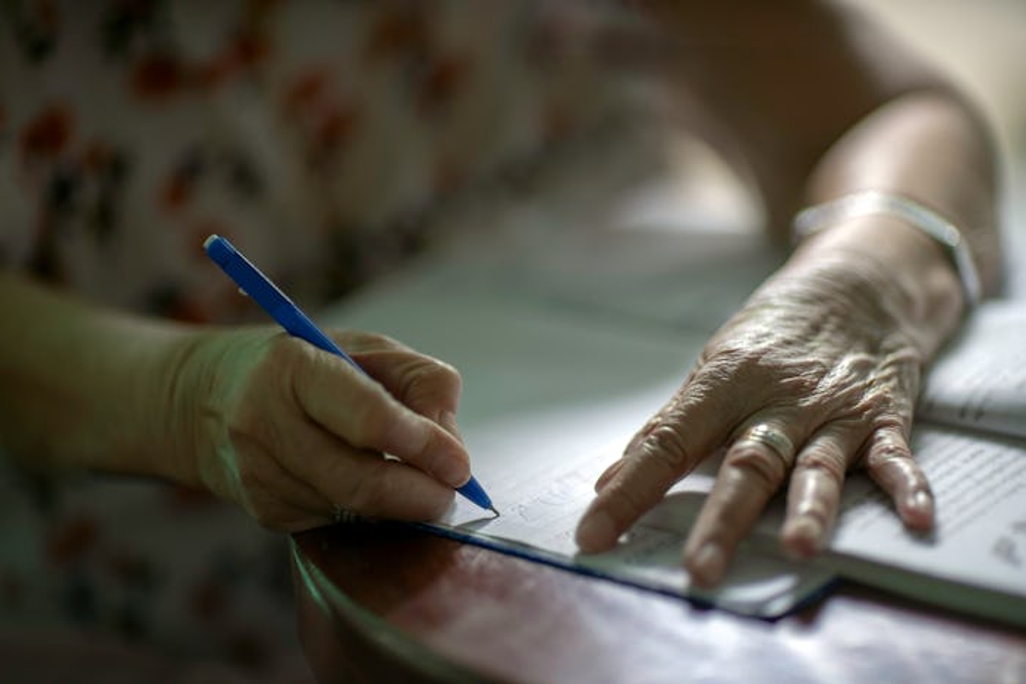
Between the spot at column 418, row 66 and the silver bracelet at pixel column 905, row 214, the distance is 32.0 centimeters.
Seen from the camera, the blue ballpoint pen at pixel column 295, row 321 lies at a depth of 50.3 centimeters.
The range from the camera to the silver bracelet is 63.8 centimeters.
Ranking the spot at column 902, row 249 and the spot at column 393, row 116 by depth, the farther comes out as the spot at column 393, row 116.
Along the camera's viewing axis, the spot at column 49, row 87 is 69.9 centimeters out.
The real-world distance between the blue ballpoint pen at pixel column 295, row 321 and the spot at column 393, row 116 is approximately 36.1 centimeters.
